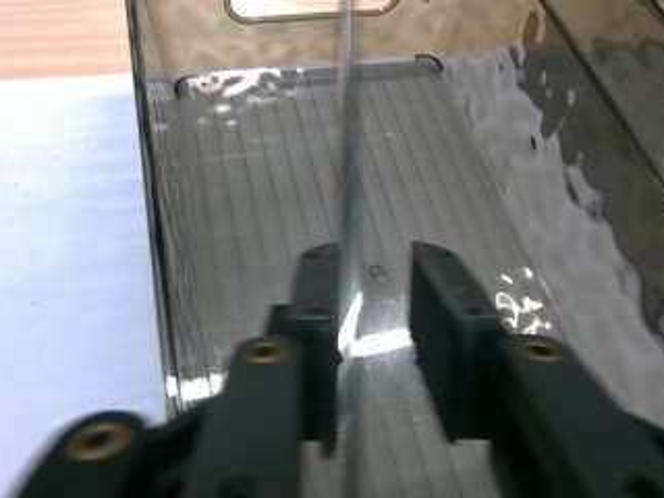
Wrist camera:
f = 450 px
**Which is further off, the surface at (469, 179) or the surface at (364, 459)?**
surface at (469, 179)

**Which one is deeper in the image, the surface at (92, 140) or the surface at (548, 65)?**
surface at (92, 140)

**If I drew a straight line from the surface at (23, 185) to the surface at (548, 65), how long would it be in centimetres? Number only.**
22.4

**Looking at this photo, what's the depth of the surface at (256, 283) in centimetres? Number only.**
18.6

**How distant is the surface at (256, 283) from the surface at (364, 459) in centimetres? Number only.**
7.9

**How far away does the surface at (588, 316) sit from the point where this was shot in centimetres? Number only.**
17.8

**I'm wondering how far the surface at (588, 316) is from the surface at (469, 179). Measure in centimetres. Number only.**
8.4

